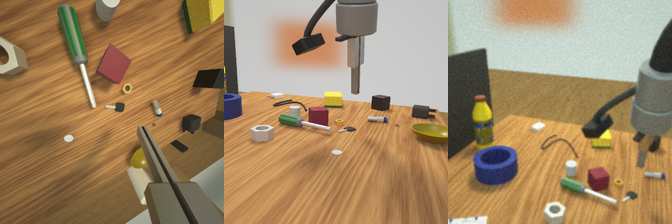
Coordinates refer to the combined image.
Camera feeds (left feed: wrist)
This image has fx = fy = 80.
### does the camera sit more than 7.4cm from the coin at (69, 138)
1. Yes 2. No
1.

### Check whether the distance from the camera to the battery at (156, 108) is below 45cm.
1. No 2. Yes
2.

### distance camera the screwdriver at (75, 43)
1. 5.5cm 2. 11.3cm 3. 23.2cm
2.

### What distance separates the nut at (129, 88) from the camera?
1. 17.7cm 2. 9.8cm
1.

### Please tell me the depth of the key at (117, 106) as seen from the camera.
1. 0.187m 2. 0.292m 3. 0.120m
1.

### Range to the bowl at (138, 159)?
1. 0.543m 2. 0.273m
2.

